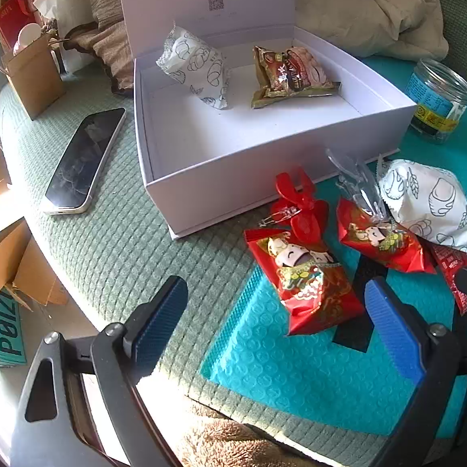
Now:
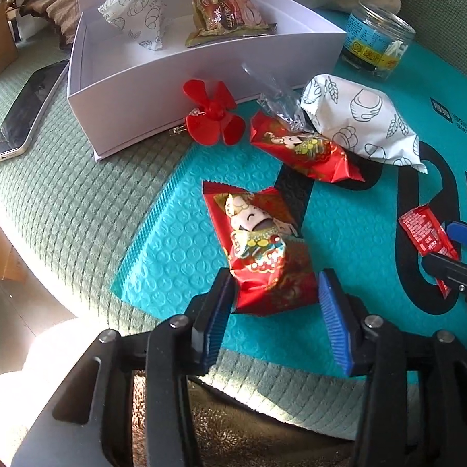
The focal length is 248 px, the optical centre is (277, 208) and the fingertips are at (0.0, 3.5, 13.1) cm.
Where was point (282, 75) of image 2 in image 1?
[358, 155]
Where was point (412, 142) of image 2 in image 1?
out of view
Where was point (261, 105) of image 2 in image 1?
[340, 188]
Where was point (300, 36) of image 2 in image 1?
[377, 116]
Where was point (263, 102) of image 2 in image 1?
[343, 185]
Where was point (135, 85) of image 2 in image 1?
[222, 174]
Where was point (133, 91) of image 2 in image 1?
[219, 179]
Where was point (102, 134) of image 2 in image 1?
[180, 217]
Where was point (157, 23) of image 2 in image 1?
[220, 80]
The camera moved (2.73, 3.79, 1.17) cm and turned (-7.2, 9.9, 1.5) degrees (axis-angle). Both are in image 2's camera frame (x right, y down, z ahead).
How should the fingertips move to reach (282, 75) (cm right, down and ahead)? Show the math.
Match in image 1: (358, 155)
Lens distortion: too large to triangulate
Estimated depth ~ 18.2 cm
Right of the camera ~ 0.4 cm
Down from the camera ~ -10.8 cm
Offset = (right, down, depth) - fingertips = (0.4, -10.8, 18.2) - (0.0, 3.5, 13.1) = (0.4, -14.3, 5.1) cm
Between the fingers? no
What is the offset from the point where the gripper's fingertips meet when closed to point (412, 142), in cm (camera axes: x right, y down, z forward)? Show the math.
Match in image 1: out of view, so can't triangulate
Estimated depth ~ 13.5 cm
Right of the camera ~ 8.5 cm
Down from the camera ~ -4.1 cm
Offset = (right, down, depth) - fingertips = (8.5, -4.1, 13.5) - (0.0, 3.5, 13.1) = (8.5, -7.6, 0.4) cm
Between the fingers? no
